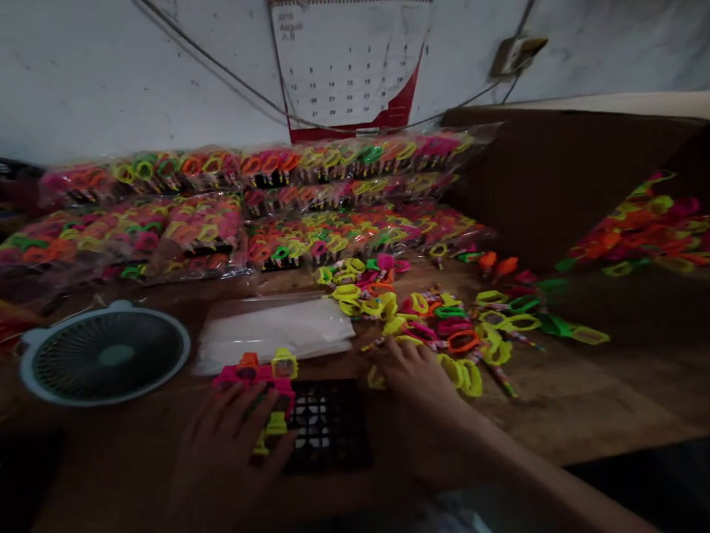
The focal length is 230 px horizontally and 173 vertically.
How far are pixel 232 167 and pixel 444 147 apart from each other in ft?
1.786

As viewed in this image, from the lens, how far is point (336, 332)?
1.443 feet

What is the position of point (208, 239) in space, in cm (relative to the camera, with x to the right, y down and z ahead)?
(-31.5, -7.8, 44.6)

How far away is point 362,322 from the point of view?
1.567ft

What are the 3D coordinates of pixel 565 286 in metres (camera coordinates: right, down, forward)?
(0.431, 0.055, 0.563)

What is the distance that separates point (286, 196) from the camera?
0.646m

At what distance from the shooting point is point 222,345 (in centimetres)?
40.4

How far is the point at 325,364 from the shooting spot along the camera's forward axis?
39.6cm

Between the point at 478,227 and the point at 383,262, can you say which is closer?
the point at 383,262

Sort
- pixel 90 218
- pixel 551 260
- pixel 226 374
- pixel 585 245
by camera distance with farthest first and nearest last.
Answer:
pixel 551 260
pixel 585 245
pixel 90 218
pixel 226 374

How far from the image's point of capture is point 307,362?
0.400 metres

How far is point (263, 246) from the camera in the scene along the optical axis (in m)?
0.545

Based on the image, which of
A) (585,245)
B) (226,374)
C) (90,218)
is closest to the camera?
(226,374)

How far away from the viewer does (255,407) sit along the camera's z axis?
9.23 inches

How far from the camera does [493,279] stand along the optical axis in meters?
0.601

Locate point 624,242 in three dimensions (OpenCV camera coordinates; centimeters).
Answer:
(66.4, -8.3, 69.9)

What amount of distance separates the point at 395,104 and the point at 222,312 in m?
0.892

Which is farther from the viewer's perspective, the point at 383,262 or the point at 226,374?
the point at 383,262

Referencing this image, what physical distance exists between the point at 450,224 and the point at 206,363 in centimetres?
66.8

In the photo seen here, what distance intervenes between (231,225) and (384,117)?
64.3 cm

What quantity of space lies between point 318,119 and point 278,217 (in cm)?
38.1

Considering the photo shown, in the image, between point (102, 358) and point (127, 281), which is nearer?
point (102, 358)

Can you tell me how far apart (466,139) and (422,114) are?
0.220 metres
